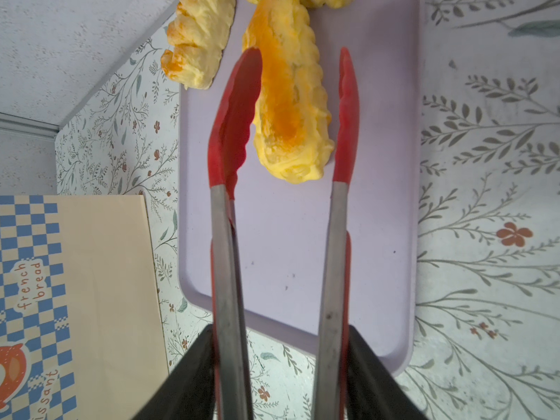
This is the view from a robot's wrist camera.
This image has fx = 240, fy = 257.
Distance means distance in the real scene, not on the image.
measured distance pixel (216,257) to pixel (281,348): 187 millimeters
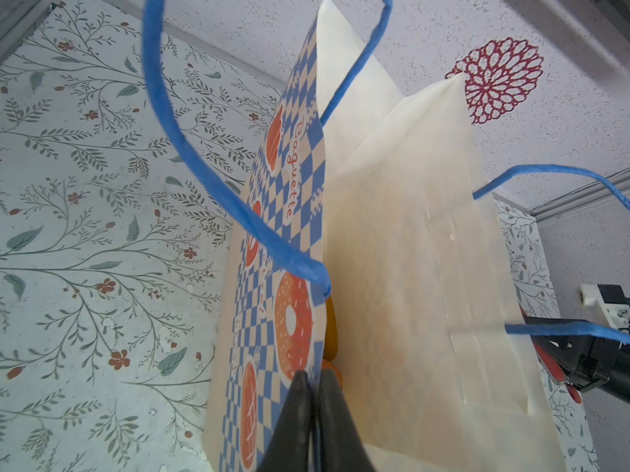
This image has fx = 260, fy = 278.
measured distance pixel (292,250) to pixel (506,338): 130 millimeters
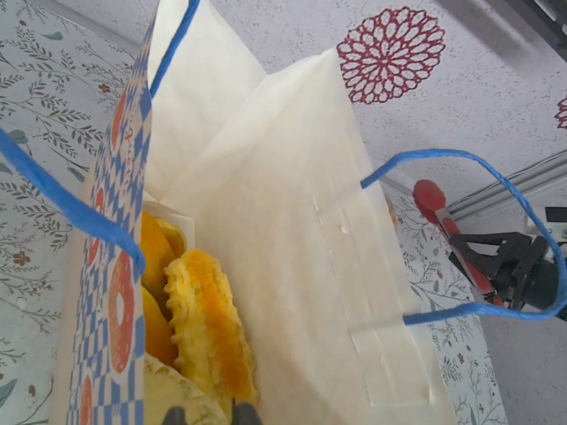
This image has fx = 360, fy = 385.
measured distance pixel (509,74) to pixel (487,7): 143 millimeters
